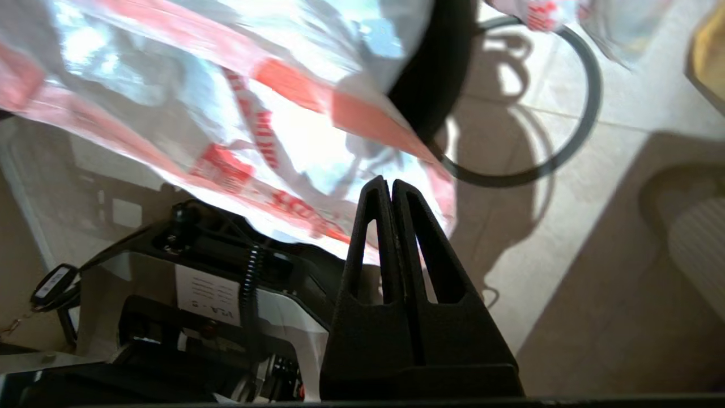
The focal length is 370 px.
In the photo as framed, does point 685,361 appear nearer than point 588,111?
No

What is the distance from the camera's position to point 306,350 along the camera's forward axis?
0.525 m

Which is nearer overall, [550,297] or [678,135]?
[678,135]

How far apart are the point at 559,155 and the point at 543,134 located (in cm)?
4.5

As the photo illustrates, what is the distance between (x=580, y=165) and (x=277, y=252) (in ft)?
1.579

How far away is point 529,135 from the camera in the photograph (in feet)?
1.832

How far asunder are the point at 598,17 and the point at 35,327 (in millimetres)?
1294

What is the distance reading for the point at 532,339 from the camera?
772 millimetres

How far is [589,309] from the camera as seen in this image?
0.706m

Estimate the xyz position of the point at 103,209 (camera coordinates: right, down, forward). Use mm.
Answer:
(-564, 9, 789)

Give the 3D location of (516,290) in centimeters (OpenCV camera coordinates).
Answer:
(30.0, 16.6, 71.4)

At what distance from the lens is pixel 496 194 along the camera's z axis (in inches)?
24.31

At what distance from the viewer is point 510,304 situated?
73.4 centimetres

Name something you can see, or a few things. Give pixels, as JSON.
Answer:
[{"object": "translucent white bag", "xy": [272, 114]}]

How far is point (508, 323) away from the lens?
2.495 ft

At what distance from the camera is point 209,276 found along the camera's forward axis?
0.477 meters

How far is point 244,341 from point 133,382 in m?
0.161
